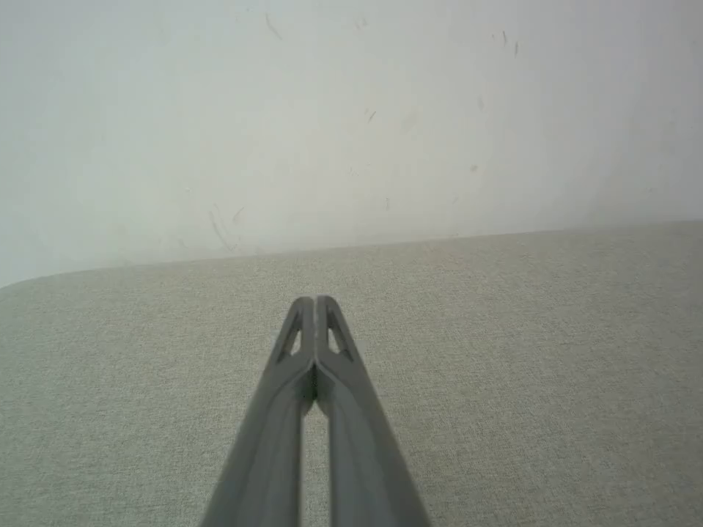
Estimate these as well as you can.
**How far does the point at column 544, row 451 lie from the point of view of this shot?**
~215 mm

**is the point at column 559, row 460 nearer to camera compared to the point at column 51, row 285**
yes

**I need the actual distance from the point at column 544, row 451 to the point at column 528, row 102, not the on-screen one.**
~465 mm

**What's the depth to the point at column 448, row 66?**
~473 mm

